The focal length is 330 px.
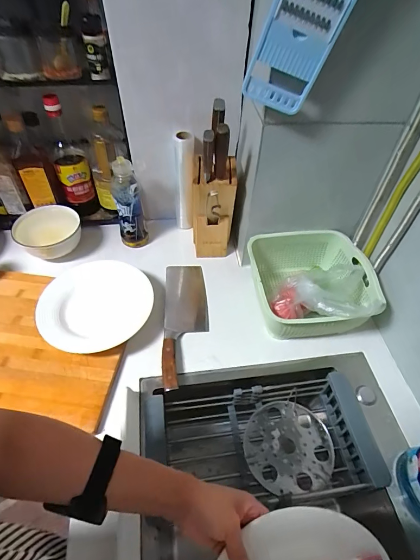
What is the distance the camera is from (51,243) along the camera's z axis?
724mm

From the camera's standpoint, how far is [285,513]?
14.48 inches

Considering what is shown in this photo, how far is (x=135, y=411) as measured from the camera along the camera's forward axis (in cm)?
58.0

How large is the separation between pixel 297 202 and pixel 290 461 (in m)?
0.512

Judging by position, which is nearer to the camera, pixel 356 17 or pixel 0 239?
pixel 356 17

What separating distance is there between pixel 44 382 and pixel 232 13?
675 mm

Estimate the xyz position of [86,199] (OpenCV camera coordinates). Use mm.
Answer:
(-322, -208, 857)

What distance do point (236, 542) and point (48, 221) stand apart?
0.705m

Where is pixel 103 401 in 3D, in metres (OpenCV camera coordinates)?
(-0.183, 0.209, 0.567)

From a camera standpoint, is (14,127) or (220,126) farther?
(14,127)

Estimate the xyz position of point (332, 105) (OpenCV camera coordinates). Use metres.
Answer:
(0.193, -0.275, 0.520)

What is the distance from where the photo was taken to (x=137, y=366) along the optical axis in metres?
0.630

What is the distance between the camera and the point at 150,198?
0.838 m

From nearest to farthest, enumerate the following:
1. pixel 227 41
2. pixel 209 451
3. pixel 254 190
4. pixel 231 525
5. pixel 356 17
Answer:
pixel 231 525, pixel 356 17, pixel 227 41, pixel 209 451, pixel 254 190

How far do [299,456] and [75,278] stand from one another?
1.893 feet

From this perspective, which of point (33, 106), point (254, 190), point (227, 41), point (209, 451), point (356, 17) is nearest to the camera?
point (356, 17)

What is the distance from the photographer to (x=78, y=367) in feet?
1.983

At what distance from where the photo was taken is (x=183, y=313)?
2.336 feet

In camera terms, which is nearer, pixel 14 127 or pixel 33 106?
pixel 14 127

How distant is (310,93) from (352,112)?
10.0cm

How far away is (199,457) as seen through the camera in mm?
605

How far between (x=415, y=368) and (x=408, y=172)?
37.4cm

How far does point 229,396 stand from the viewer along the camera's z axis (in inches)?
24.76
